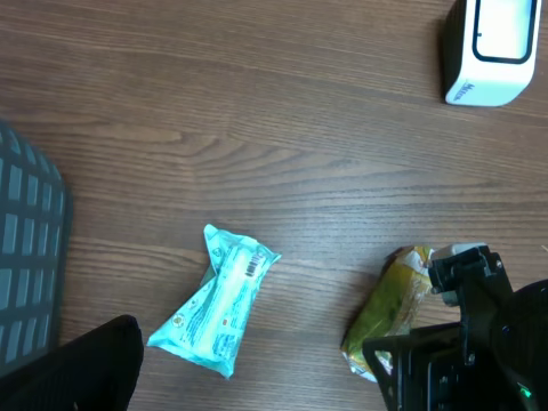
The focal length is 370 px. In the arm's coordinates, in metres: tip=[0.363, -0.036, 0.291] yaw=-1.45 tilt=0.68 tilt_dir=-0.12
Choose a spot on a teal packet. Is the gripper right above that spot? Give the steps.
Teal packet: pixel (200, 335)
Spot straight below the gripper: (274, 295)
Offset right in the picture: about -0.068 m
Offset up in the picture: about -0.034 m
Picture right, in the arm's axes = (cos(yaw), sin(yaw)) = (cos(-1.45), sin(-1.45)) = (0.121, -0.993)
Picture up, in the arm's axes = (-sin(yaw), cos(yaw)) = (0.993, 0.121)
Move = offset right * picture right + offset up * picture up = -0.068 * (0.121, -0.993) + (-0.034) * (0.993, 0.121) = (-0.042, 0.063) m
New position = tip + move = (0.363, -0.036) + (-0.042, 0.063) = (0.321, 0.027) m
Distance to move = sqrt((-0.042)^2 + 0.063^2) = 0.076 m
Lined up (within 0.02 m)? 0.076 >= 0.02, so no
